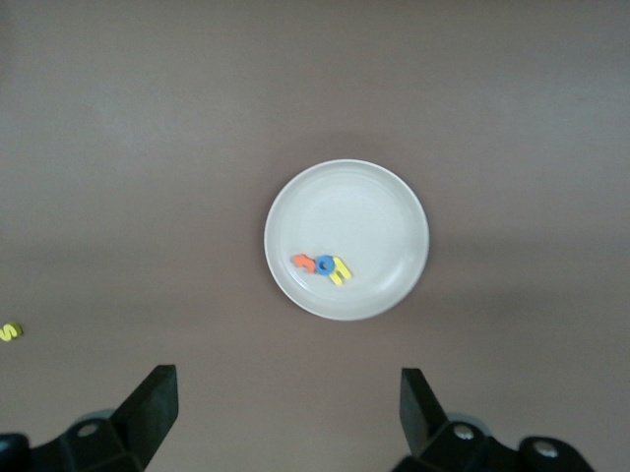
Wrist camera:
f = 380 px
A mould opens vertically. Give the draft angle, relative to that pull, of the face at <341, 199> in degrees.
88°.
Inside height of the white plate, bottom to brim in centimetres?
2 centimetres.
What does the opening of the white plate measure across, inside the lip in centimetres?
19 centimetres.
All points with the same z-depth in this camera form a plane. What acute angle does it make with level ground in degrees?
10°.
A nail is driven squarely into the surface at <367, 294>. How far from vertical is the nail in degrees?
20°.
